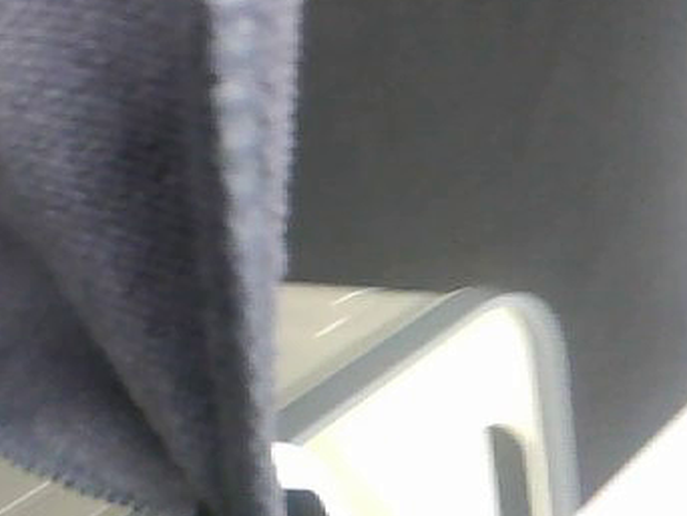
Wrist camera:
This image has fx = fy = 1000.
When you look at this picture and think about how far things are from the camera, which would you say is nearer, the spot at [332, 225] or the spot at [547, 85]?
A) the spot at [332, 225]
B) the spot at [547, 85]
A)
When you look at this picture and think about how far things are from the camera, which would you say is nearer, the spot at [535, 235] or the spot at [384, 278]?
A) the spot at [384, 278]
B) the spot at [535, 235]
A)
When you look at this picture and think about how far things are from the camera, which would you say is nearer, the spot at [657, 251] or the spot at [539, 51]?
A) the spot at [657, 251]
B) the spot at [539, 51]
B)
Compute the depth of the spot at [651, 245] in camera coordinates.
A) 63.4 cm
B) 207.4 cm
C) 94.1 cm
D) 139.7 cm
C)
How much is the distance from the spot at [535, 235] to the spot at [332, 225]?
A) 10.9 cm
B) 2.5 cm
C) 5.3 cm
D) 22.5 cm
D)
